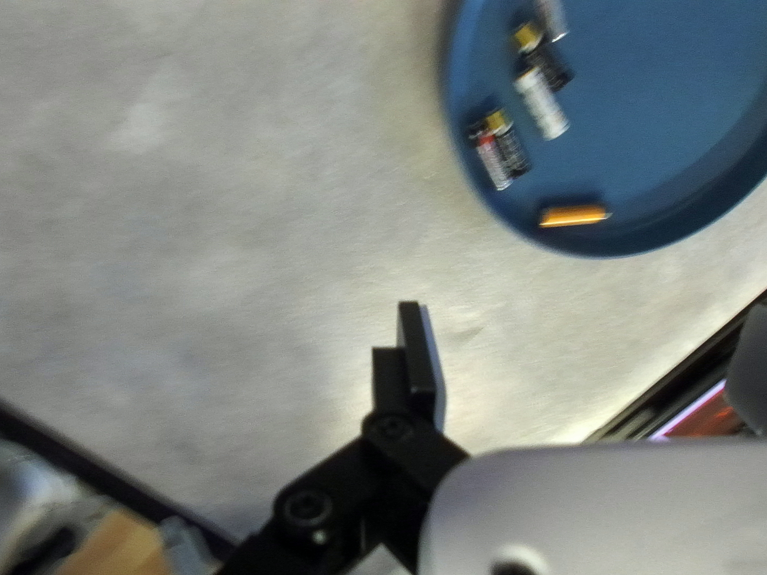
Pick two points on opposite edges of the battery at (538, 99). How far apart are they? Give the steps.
Actual span ≈ 5.0 cm
Edges: (524, 73), (559, 135)
Span in the image = √((559 - 524)² + (135 - 73)²) = 71 px
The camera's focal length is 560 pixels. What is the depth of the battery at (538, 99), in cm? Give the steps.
Depth = focal length · actual span / span in the image = 560 · 5.0 / 71 = 39.4 cm
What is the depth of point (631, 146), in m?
0.401
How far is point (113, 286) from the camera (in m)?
0.424
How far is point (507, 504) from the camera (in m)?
0.073
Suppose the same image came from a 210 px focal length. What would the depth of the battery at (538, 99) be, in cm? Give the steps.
Depth = focal length · actual span / span in the image = 210 · 5.0 / 71 = 14.8 cm
